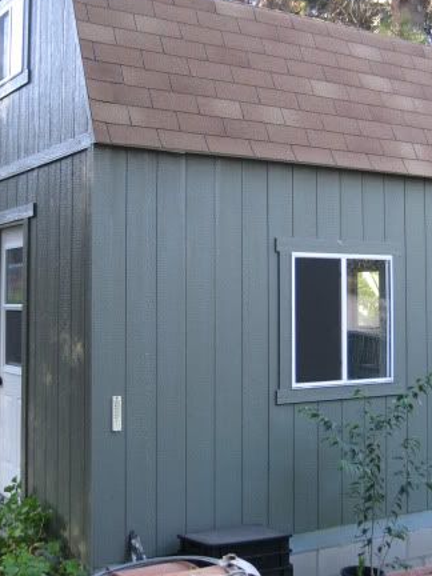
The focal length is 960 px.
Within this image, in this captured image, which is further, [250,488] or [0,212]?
[0,212]

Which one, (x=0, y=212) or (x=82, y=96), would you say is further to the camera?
(x=0, y=212)

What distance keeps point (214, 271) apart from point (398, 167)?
1884mm

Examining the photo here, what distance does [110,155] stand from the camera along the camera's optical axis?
20.1 feet

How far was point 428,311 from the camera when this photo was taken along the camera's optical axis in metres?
7.66

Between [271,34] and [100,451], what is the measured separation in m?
3.47

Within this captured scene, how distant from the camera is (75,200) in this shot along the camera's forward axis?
638 centimetres

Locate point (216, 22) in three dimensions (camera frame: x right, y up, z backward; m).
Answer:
(0.00, 1.99, -7.09)

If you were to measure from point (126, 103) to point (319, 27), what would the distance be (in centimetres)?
229

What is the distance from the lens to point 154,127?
245 inches

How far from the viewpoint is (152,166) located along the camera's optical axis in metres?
6.28

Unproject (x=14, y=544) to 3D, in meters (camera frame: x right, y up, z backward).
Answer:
(-1.31, -1.66, -6.34)

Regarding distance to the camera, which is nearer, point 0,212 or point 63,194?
point 63,194

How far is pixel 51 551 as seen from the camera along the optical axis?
20.0 feet

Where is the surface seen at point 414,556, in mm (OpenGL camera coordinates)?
(1513, -2049, -7424)

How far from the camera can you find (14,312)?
25.5ft

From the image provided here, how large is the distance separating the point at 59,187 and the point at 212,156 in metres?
1.10

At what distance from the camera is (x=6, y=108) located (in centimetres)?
794

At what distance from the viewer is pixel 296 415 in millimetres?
6875

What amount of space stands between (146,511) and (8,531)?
934 millimetres

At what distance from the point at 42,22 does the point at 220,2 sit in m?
1.36
